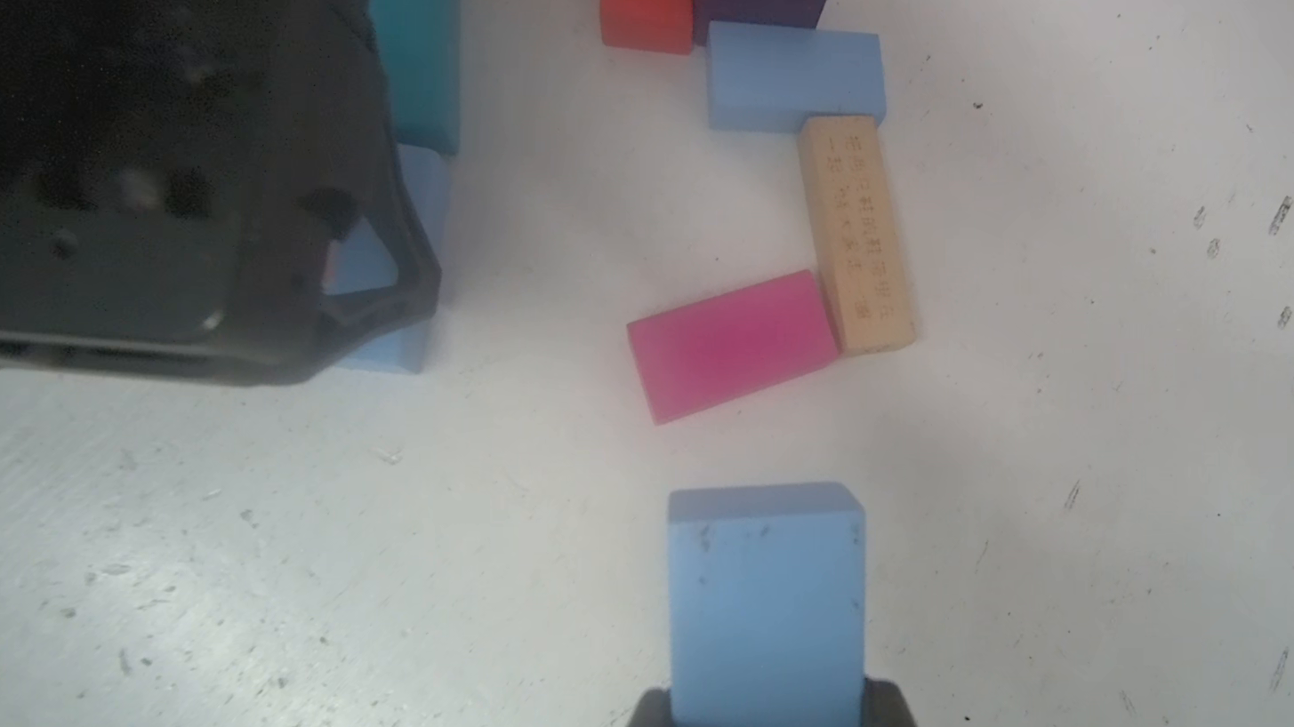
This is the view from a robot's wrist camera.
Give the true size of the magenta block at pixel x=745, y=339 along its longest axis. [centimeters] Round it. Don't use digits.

Six centimetres.

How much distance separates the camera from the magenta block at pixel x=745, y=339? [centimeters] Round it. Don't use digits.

Seventeen centimetres.

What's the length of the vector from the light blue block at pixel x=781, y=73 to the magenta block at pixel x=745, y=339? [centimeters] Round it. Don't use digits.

Eight centimetres.

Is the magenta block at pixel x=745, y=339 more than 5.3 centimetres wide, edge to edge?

No.

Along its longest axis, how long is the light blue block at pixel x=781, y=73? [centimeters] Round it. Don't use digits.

Six centimetres.

